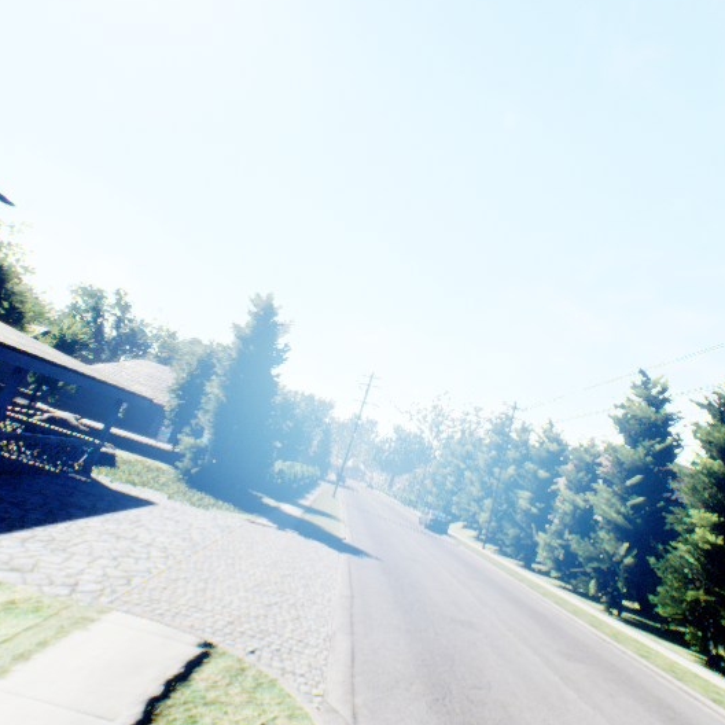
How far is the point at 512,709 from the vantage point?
21.6ft

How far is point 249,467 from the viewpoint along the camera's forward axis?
803 inches

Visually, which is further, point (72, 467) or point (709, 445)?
point (709, 445)

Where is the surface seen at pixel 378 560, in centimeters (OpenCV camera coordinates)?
(61, 699, 1557)

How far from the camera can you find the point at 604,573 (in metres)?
21.0

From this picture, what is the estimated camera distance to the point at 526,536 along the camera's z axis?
1219 inches

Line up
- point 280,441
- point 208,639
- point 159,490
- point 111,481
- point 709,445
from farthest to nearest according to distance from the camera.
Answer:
1. point 280,441
2. point 709,445
3. point 159,490
4. point 111,481
5. point 208,639

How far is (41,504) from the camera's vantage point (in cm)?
1007

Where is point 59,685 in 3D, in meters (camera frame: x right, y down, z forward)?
(-2.66, 2.87, 4.12)

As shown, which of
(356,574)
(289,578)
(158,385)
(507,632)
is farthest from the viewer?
(158,385)

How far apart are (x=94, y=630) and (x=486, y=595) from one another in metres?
13.6

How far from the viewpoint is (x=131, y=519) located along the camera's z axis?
11.1 meters

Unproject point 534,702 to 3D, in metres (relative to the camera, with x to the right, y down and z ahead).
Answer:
(2.82, 5.53, 7.09)

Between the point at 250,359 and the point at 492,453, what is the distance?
29423mm

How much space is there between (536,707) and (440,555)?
649 inches

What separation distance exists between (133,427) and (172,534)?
4012 cm

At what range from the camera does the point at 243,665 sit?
5407mm

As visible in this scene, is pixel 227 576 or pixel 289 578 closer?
pixel 227 576

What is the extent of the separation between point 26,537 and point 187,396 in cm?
2099

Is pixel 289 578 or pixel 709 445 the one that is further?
pixel 709 445

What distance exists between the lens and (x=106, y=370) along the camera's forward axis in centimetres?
4928

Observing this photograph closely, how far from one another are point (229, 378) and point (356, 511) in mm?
16807

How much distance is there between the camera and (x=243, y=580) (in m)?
8.79
